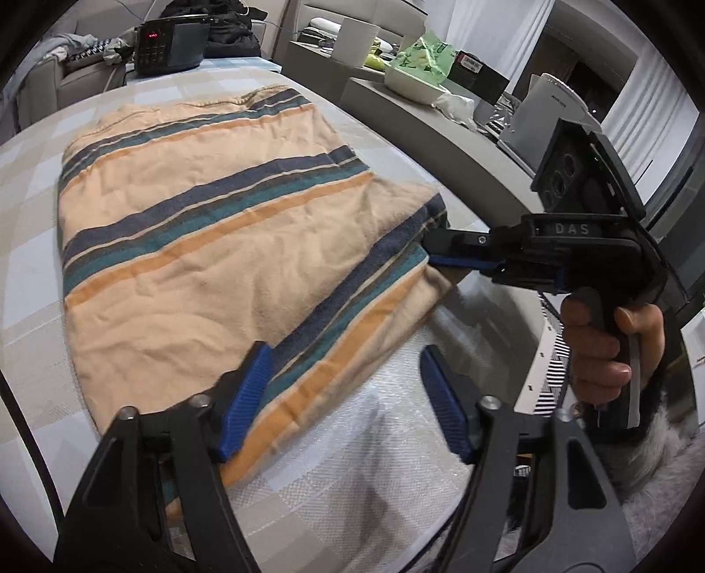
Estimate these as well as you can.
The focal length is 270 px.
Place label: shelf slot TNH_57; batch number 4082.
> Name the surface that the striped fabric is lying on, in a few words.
A table with a pale checked cover
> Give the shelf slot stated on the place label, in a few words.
Shelf slot TNH_57
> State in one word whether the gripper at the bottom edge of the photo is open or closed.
Open
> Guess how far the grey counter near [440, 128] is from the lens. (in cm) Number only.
35.6
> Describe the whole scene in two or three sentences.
A peach cloth with navy, green and orange stripes lies on a table with a pale checked cover. On the right, a hand holds a black gripper marked DAS at the edge of the cloth, and the blue-padded jaws of another gripper are in the foreground. Behind the table are grey counters with a white bowl, a green bag and other items, along with grey seating and white curtains.
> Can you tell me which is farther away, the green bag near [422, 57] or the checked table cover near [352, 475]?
green bag
